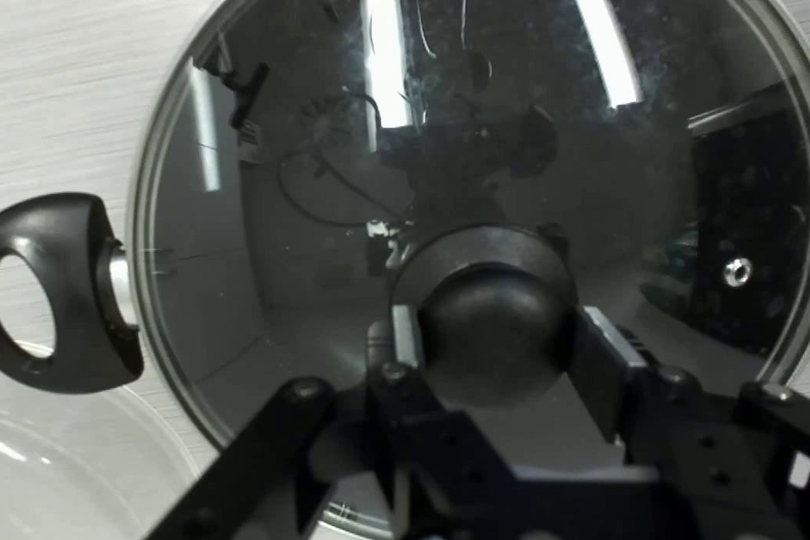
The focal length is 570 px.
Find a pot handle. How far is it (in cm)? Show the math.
Position in the image: (52, 230)
Endpoints: (25, 201), (61, 392)
Span in the image = sqrt((61 - 25)^2 + (392 - 201)^2) = 194 px
Actual span: about 7.7 cm
Distance from the camera = focal length * actual span / span in the image = 570 * 7.7 / 194 = 22.6 cm
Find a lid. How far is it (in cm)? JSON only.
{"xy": [613, 124], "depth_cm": 20.2}
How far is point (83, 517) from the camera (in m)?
0.34
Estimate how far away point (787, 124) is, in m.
0.19
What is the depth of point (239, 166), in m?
0.21
